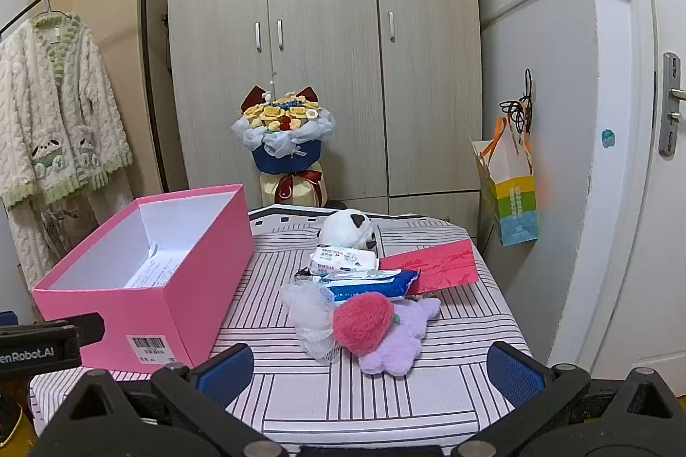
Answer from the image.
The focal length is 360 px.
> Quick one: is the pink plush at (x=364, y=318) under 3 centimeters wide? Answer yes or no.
no
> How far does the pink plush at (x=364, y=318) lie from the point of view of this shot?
31.7 centimeters
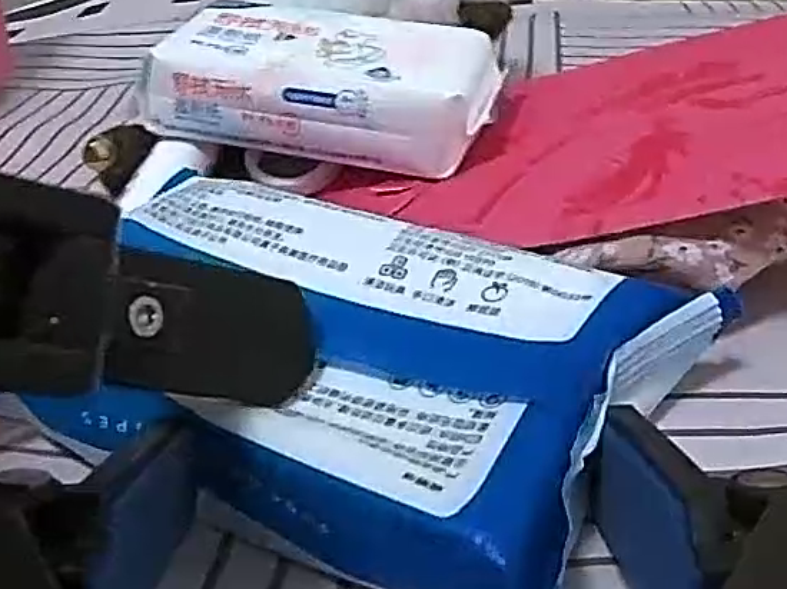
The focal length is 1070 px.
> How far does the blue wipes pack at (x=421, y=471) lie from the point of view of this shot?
13.8 centimeters
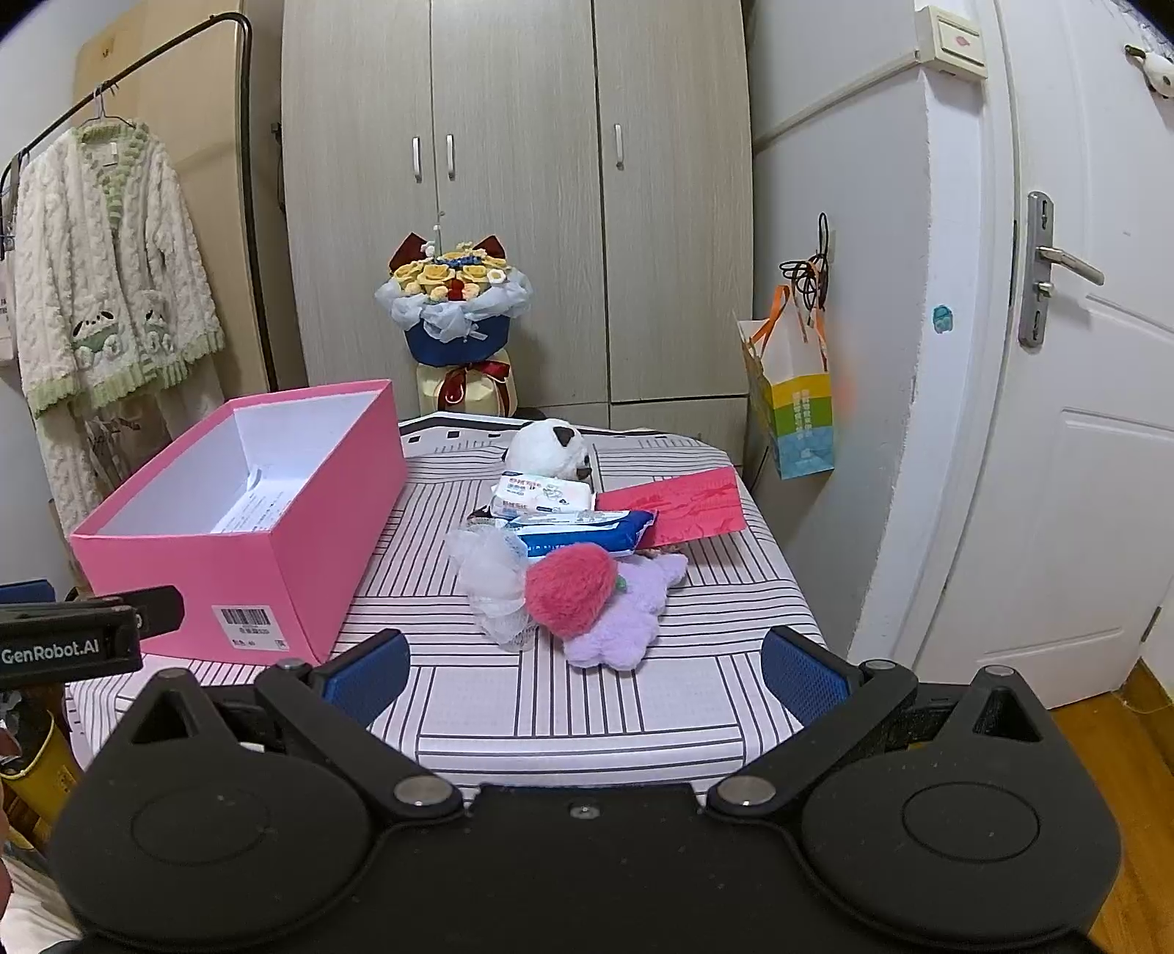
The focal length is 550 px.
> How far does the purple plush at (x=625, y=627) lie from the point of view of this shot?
32.8 centimeters
